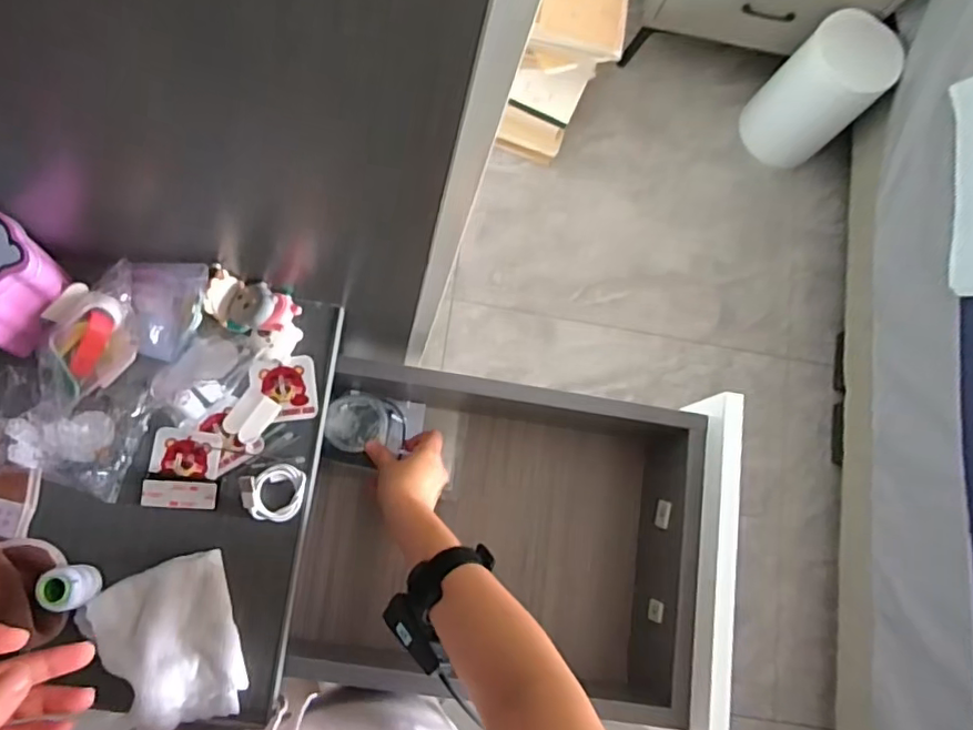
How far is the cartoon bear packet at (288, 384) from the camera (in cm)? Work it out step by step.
Edge pixels: (250, 387), (317, 387)
Actual size ≈ 5.9 cm
Size in the image = 317 - 250 = 67 px
Focal length ≈ 620 px
Distance = focal length * actual size / size in the image = 620 * 5.9 / 67 = 54.6 cm
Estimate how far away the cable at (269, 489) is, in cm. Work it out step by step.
Edge pixels: (240, 493), (305, 493)
Actual size ≈ 5.5 cm
Size in the image = 305 - 240 = 65 px
Distance = focal length * actual size / size in the image = 620 * 5.5 / 65 = 52.5 cm
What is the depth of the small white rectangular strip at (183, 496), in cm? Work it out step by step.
Edge pixels: (141, 492), (217, 496)
Actual size ≈ 6.4 cm
Size in the image = sqrt((217 - 141)^2 + (496 - 492)^2) = 76 px
Distance = focal length * actual size / size in the image = 620 * 6.4 / 76 = 52.2 cm
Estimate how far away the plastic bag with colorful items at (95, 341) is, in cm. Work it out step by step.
Edge pixels: (125, 261), (63, 404)
Actual size ≈ 12.9 cm
Size in the image = sqrt((125 - 63)^2 + (404 - 261)^2) = 156 px
Distance = focal length * actual size / size in the image = 620 * 12.9 / 156 = 51.3 cm
